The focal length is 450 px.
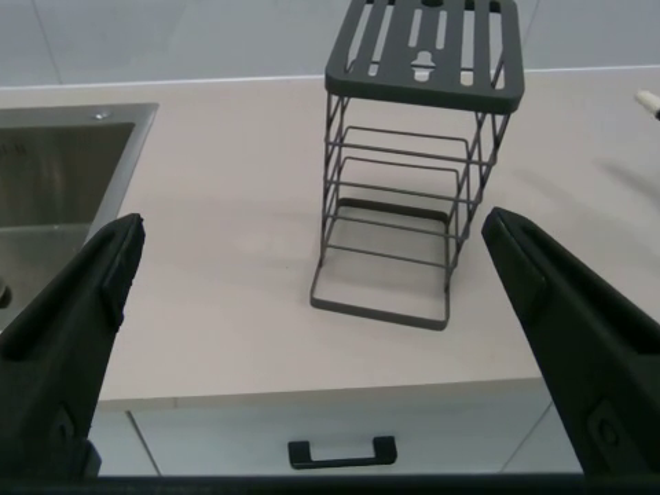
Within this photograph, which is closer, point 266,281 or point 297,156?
point 266,281

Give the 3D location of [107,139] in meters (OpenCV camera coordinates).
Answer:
(-0.308, -0.149, 0.596)

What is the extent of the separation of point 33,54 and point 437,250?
66.5 centimetres

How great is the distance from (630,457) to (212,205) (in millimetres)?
434

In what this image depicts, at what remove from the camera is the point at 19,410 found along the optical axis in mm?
64

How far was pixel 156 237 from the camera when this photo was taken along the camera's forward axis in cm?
42.6

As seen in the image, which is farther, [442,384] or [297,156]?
[297,156]

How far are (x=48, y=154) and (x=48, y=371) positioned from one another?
64.8 cm

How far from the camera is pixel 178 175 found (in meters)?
0.507

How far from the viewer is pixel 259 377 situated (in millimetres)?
323

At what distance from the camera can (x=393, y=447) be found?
424mm

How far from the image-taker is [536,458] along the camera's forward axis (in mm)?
487

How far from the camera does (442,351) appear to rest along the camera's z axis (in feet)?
1.162

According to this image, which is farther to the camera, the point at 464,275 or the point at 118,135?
the point at 118,135

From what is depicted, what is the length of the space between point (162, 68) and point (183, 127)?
17.6 cm

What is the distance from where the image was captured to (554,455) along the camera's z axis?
1.594 feet

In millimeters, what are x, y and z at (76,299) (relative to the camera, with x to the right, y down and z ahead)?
(-53, 11, 89)
